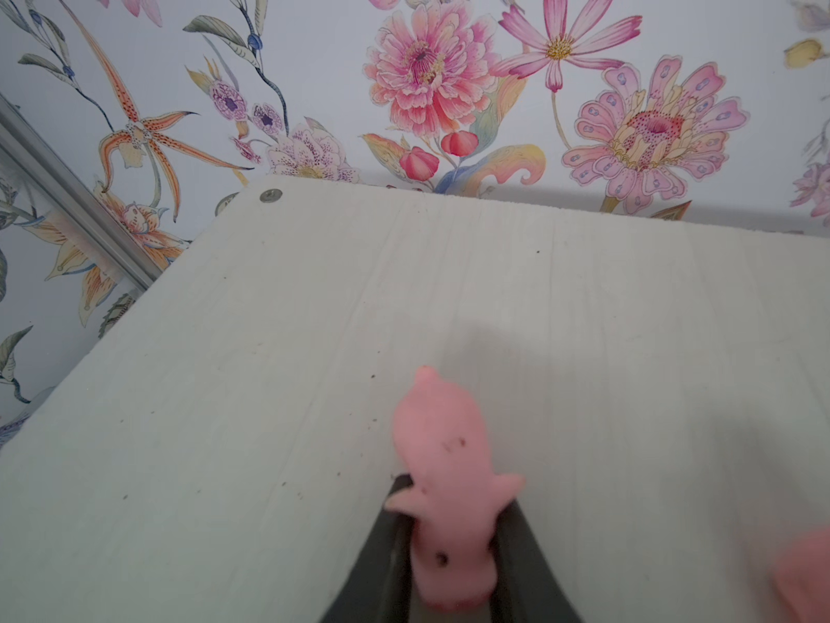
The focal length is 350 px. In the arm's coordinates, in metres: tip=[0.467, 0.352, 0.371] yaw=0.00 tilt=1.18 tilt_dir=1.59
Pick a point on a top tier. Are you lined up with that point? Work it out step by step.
Top tier: at (340, 323)
Where the gripper would land if it went straight down: (445, 502)
Error right in the image: about -0.042 m
Error up in the image: about 0.062 m
Image right, in the arm's axes = (cos(yaw), sin(yaw)) = (cos(0.00), sin(0.00)) = (1.000, 0.000)
Image up, in the arm's axes = (-sin(yaw), cos(yaw)) = (0.000, 1.000)
Move = error right * image right + error up * image up = -0.042 * (1.000, 0.000) + 0.062 * (0.000, 1.000) = (-0.042, 0.062) m
New position = tip + move = (0.467, 0.352) + (-0.042, 0.062) = (0.425, 0.414) m
Distance to move = sqrt((-0.042)^2 + 0.062^2) = 0.075 m
Lined up (within 0.02 m)? 0.075 >= 0.02, so no
